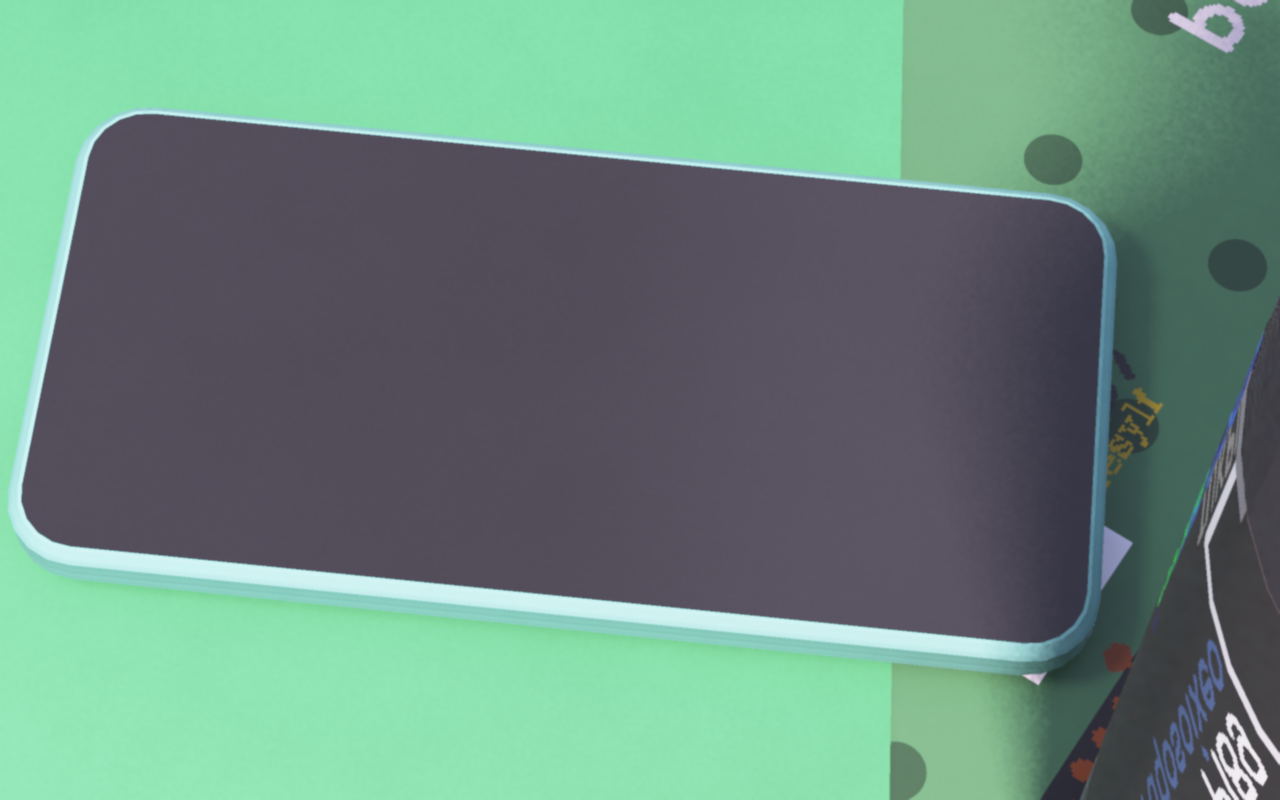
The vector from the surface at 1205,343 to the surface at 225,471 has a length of 5.5 inches.
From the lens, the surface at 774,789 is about 17.5 inches away.
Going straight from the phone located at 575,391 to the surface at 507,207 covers 1.2 inches.
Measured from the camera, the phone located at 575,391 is 18.1 inches away.
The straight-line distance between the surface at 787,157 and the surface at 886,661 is 3.1 inches.
